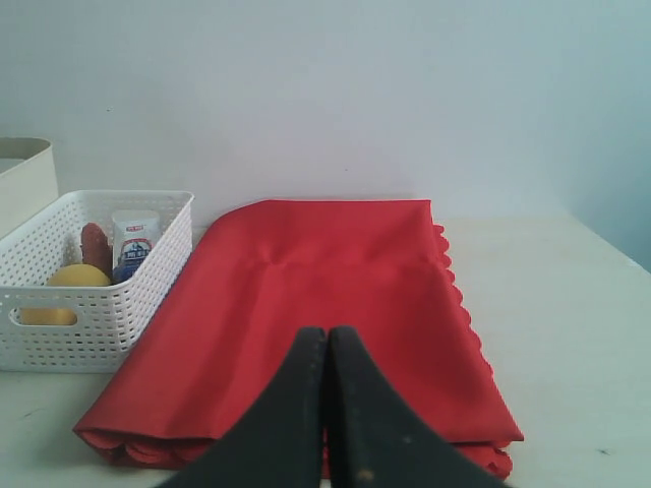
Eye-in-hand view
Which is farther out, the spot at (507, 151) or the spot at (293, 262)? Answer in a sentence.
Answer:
It would be the spot at (507, 151).
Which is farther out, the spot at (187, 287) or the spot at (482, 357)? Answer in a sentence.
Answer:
It would be the spot at (187, 287).
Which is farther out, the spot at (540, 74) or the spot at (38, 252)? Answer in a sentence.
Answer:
It would be the spot at (540, 74).
